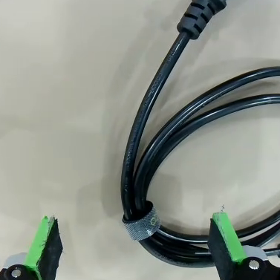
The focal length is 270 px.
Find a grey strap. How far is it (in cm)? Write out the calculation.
Location: (142, 226)
Endpoints: (129, 233), (158, 218)
Span in pixels = √((158 − 129)² + (233 − 218)²) = 33 px
Real span ≈ 1.9 cm
Distance from the camera = focal length × real span / span in pixels = 270 × 1.9 / 33 = 15.5 cm
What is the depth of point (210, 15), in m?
0.125
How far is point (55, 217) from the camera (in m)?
0.156
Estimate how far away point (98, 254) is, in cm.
16.5
